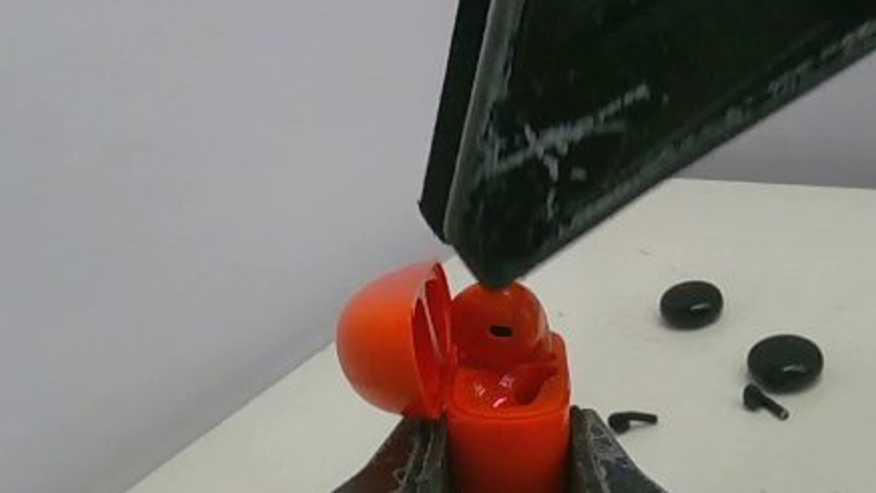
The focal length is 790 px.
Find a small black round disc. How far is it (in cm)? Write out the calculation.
Pixel: (784, 363)
Edges: (748, 363), (822, 363)
Apparent span = 822 - 748 = 74 px
True span: about 4.7 cm
Depth = focal length * true span / apparent span = 790 * 4.7 / 74 = 50.2 cm
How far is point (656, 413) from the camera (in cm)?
53.5
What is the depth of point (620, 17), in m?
0.107
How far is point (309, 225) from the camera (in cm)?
72.4
